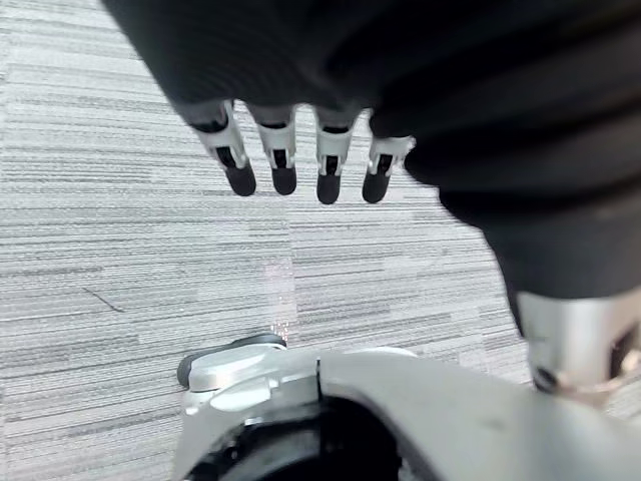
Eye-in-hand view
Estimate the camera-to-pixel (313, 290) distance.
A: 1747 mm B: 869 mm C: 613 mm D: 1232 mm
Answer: C: 613 mm
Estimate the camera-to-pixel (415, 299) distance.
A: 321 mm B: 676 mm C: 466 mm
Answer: B: 676 mm
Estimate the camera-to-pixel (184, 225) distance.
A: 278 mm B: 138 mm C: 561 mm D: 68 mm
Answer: C: 561 mm
